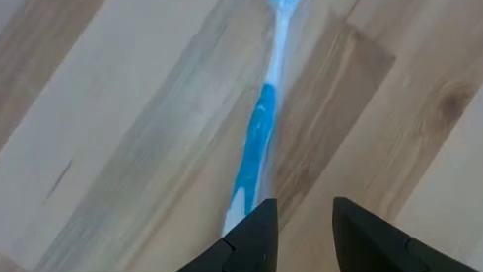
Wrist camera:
How far forward, along the gripper's axis, is the blue toothbrush at column 255, row 148 from the tips of the jaws, in centimetres?
4.7 cm
Compute the x-y correction (tool frame, no approach) needed to point the gripper at the blue toothbrush at column 255, row 148. Report lengths in centimetres.
left by 2.1 cm; up by 0.5 cm
